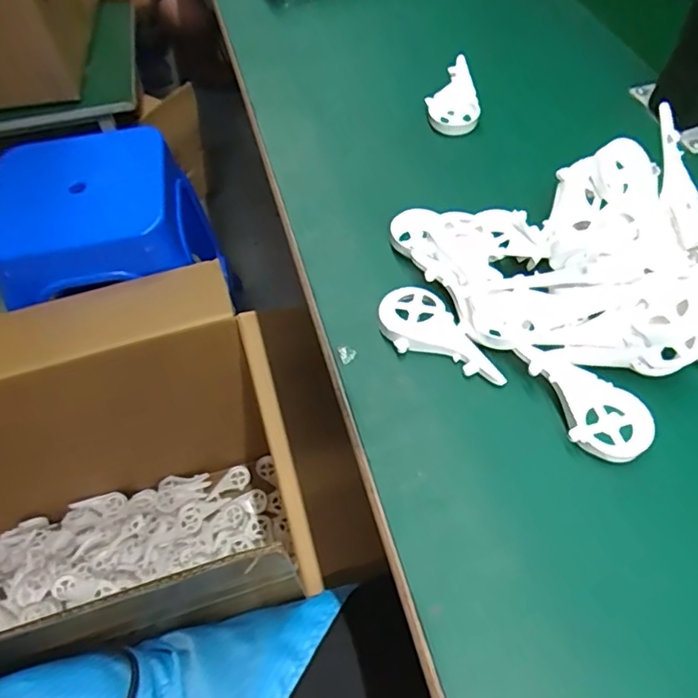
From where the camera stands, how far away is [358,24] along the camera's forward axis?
575 mm

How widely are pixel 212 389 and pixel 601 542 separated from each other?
820 millimetres

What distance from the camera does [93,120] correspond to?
101.7 centimetres

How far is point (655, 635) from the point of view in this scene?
29.2 centimetres

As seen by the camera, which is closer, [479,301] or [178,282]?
[479,301]

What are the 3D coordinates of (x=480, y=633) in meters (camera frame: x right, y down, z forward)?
(0.068, 0.146, 0.295)

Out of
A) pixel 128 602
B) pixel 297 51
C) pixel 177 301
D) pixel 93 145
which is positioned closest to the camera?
pixel 128 602

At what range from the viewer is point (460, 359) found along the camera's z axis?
37.8 cm

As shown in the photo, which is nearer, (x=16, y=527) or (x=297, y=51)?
(x=297, y=51)

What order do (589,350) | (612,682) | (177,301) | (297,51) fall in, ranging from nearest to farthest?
(612,682)
(589,350)
(297,51)
(177,301)

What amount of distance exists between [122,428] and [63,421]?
97 millimetres

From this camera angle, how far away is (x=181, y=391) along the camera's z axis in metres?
1.028

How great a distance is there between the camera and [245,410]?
3.515 ft

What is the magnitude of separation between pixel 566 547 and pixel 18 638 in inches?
14.29

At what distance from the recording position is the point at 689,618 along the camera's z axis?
0.296m

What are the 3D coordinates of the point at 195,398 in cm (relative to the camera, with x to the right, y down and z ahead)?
(-27.9, 9.0, 104.1)

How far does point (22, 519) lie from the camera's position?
103.6 cm

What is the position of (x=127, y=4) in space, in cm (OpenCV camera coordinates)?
(-47.1, -73.1, 121.7)

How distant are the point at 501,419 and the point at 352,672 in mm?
247

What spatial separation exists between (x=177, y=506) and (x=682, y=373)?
3.039 feet

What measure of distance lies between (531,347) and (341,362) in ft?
0.402

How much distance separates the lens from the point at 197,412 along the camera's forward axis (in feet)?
3.477
